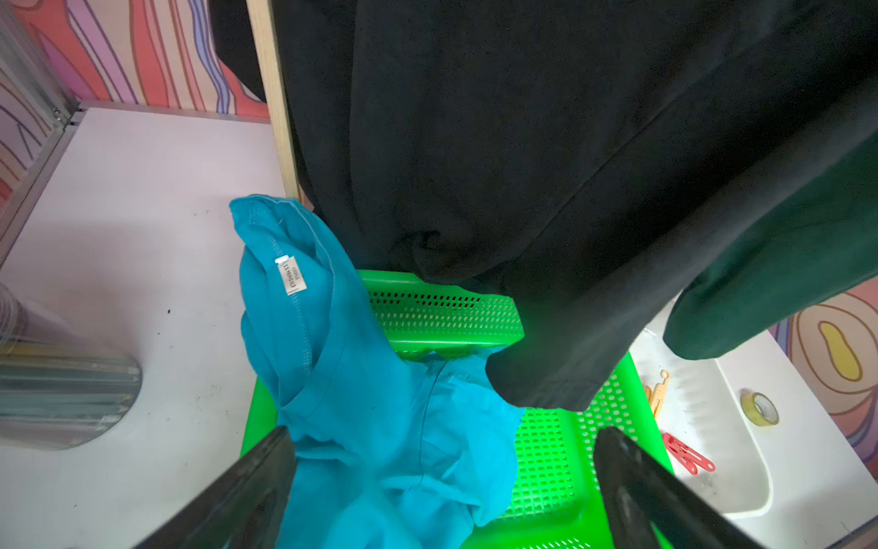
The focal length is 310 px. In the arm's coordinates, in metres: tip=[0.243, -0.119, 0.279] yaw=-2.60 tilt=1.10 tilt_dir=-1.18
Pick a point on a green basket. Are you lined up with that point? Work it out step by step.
Green basket: at (443, 319)
Going straight down, the gripper lands at: (377, 476)
Error right in the image ≈ 0.070 m
Error up in the image ≈ 0.156 m
Image right, in the arm's axes = (cos(yaw), sin(yaw)) = (cos(-2.60), sin(-2.60)) = (-0.857, -0.516)
Image up, in the arm's axes = (-sin(yaw), cos(yaw)) = (0.516, -0.857)
Move = error right * image right + error up * image up = 0.070 * (-0.857, -0.516) + 0.156 * (0.516, -0.857) = (0.021, -0.170) m
Target = tip + move = (0.243, -0.119) + (0.021, -0.170) = (0.264, -0.289) m
Distance to move = sqrt(0.021^2 + (-0.170)^2) = 0.171 m
Lined up (within 0.02 m)? 0.171 >= 0.02, so no
